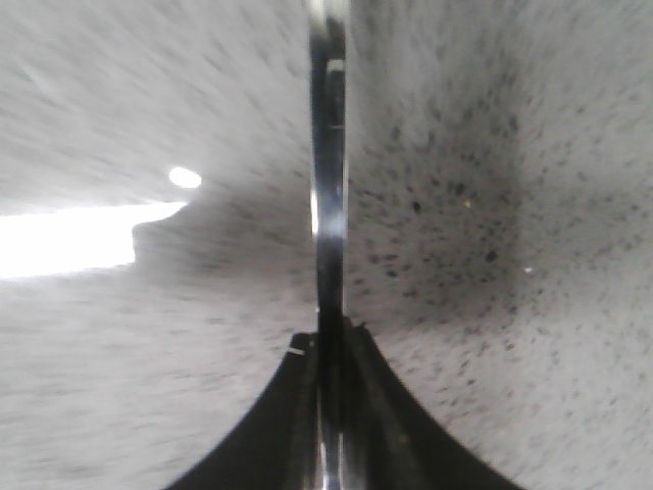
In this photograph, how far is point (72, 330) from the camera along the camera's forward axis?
14.5 centimetres

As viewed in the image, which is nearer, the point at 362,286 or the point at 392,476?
the point at 392,476

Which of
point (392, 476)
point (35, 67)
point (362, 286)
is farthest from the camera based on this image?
point (362, 286)

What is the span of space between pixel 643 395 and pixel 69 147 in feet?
0.621

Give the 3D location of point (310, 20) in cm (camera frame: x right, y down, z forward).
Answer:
(-0.3, -5.2, 12.4)

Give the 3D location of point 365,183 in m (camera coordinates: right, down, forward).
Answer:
(0.012, -0.014, 0.139)

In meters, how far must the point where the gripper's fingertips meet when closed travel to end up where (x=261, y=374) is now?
0.045

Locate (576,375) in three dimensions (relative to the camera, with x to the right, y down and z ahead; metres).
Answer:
(0.081, 0.045, 0.162)

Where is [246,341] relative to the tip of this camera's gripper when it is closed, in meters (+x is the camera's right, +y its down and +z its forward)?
(-0.026, 0.000, 0.034)

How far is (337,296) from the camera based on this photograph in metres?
0.139

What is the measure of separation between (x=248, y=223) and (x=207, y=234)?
12 mm

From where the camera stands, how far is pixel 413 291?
15.0 centimetres

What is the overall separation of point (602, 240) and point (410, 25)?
0.084 metres

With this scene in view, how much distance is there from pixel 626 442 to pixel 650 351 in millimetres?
34

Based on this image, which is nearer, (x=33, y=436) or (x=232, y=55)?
(x=232, y=55)

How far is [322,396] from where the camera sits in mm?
119

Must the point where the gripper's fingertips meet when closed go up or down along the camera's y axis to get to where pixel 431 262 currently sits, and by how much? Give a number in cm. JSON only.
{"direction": "up", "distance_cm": 2.3}

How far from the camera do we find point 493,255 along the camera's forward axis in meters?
0.148

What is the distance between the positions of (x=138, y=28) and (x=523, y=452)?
172 millimetres

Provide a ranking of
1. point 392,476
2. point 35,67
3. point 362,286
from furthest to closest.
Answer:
point 362,286, point 35,67, point 392,476

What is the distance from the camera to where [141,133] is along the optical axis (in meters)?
0.130

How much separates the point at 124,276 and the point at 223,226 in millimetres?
31

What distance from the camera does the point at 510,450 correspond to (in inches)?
6.64

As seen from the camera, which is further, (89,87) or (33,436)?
(33,436)

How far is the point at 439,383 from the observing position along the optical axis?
0.160 metres

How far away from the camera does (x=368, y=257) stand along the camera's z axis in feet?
0.476

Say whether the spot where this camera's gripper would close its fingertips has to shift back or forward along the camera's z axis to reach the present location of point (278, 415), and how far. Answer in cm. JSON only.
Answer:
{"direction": "back", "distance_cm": 3.7}
